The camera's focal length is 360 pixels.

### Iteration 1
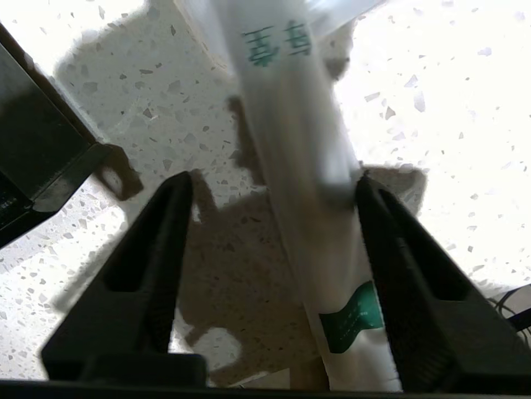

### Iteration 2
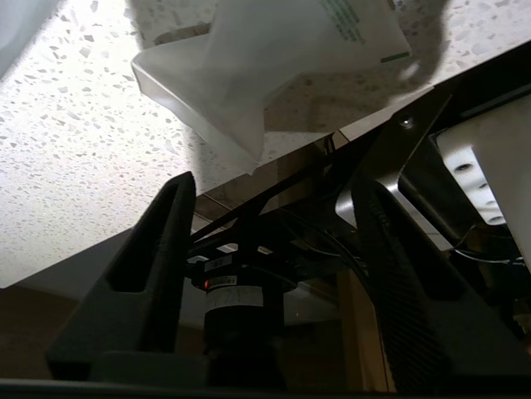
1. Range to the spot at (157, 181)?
23.2 centimeters or so.
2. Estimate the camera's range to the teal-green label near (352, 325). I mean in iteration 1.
15.2 centimeters from the camera.
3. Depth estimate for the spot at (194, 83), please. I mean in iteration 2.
13.3 centimeters from the camera.
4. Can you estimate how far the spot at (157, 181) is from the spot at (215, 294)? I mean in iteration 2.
That's roughly 18.0 centimeters.
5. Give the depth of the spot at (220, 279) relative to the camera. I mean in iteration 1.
Roughly 15.7 centimeters from the viewpoint.
